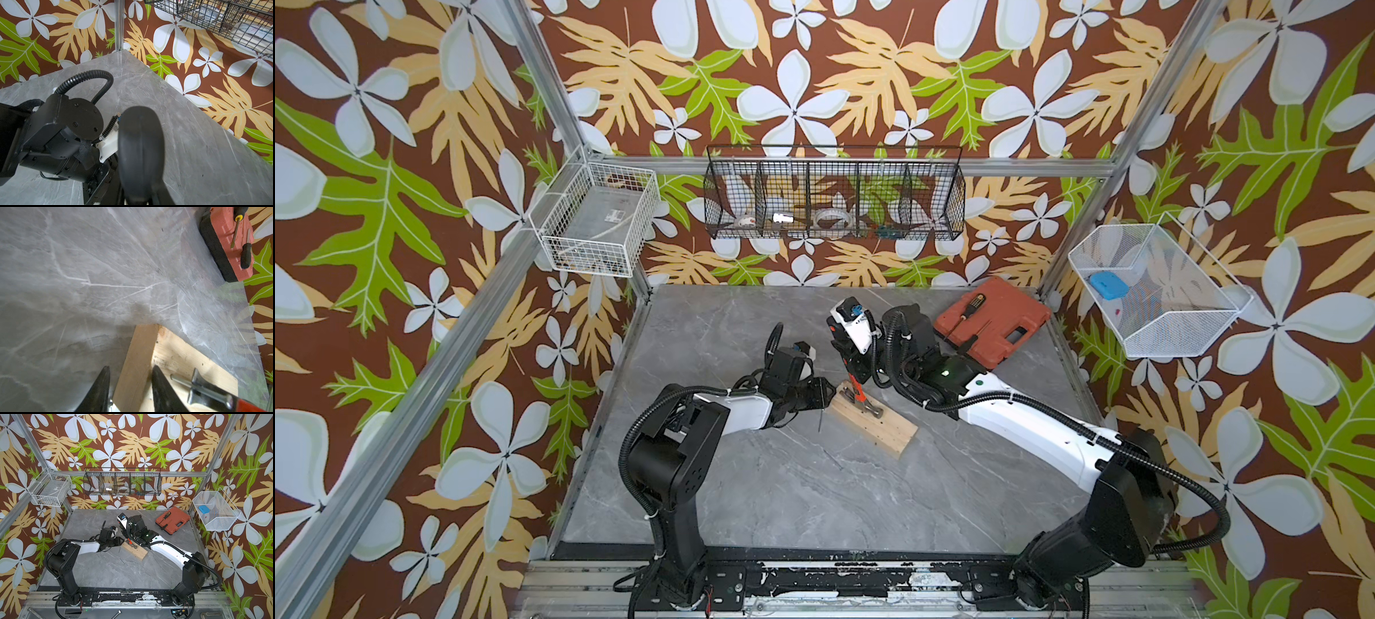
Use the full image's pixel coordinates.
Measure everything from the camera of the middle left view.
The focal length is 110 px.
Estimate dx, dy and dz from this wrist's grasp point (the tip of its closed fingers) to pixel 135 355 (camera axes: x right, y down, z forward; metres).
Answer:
(0.005, -0.006, 0.023)

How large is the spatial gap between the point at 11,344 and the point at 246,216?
2.052 ft

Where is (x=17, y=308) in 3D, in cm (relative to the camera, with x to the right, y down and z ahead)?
(-9.0, 0.0, 8.2)

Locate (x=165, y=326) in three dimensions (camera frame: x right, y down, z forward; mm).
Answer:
(43, 24, 177)

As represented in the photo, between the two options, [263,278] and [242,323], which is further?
[263,278]

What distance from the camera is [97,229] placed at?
131 millimetres

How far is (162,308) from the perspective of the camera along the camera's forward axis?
179 millimetres

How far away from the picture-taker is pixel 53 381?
0.09 meters

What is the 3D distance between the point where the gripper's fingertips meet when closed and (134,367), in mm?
16

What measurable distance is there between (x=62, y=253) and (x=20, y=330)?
0.232ft

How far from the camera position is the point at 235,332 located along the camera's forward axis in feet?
1.16

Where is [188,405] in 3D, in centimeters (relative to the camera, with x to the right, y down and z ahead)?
(5.2, 9.1, 12.0)

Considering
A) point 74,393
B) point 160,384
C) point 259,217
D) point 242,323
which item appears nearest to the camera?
point 160,384

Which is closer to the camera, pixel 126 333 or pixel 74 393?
pixel 74 393

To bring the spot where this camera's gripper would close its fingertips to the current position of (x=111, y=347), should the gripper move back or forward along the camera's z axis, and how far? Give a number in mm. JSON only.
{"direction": "forward", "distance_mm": 26}

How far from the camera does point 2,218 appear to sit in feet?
0.27

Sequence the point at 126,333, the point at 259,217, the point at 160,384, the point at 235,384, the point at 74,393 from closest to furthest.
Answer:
the point at 160,384 < the point at 74,393 < the point at 126,333 < the point at 235,384 < the point at 259,217

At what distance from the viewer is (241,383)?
0.32 meters

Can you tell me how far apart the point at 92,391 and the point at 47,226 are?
5.27 inches

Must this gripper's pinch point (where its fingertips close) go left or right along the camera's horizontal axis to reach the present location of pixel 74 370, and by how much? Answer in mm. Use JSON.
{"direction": "left", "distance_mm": 49}

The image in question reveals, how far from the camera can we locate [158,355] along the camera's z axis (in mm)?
105

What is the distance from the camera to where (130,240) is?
15.9cm

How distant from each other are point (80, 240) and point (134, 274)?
7.2cm

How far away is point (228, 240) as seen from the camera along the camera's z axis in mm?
285

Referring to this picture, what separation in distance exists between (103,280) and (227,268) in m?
0.36

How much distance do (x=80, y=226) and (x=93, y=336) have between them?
0.11m
